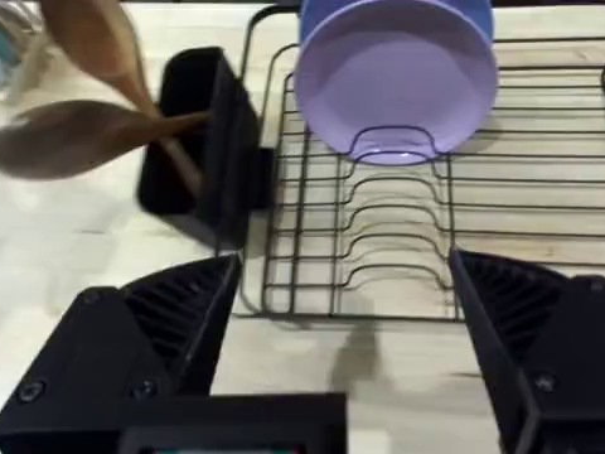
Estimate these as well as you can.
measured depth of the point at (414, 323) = 0.407 m
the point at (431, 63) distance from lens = 0.388 m
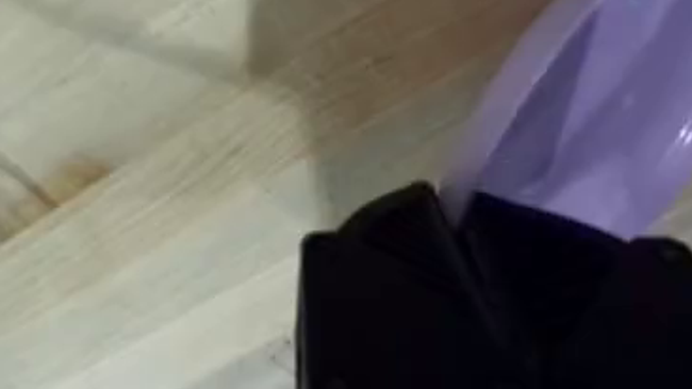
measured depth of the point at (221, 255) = 0.349 m
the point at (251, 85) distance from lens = 0.296 m
